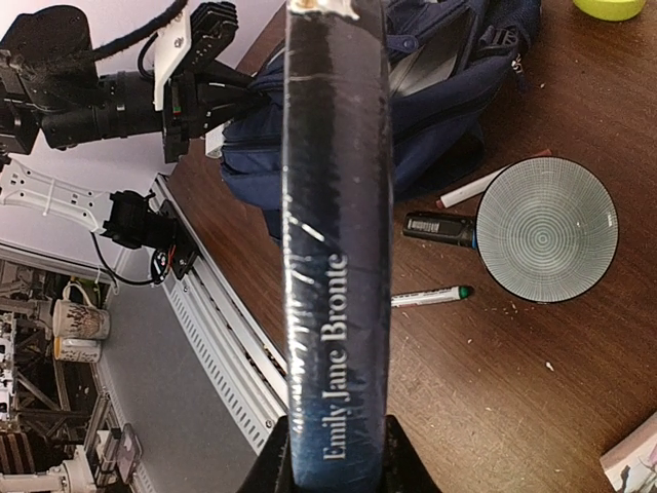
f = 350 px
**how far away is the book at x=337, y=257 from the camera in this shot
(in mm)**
I'd estimate 55 millimetres.

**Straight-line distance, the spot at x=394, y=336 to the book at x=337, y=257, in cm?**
Just about 29.2 centimetres.

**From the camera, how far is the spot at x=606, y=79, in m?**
That's 0.248 metres.

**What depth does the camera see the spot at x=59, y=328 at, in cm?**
Estimated at 62.3 centimetres.

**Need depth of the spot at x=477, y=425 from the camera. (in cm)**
The camera is 25.9 centimetres from the spot at x=477, y=425.

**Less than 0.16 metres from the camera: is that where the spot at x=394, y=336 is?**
No.

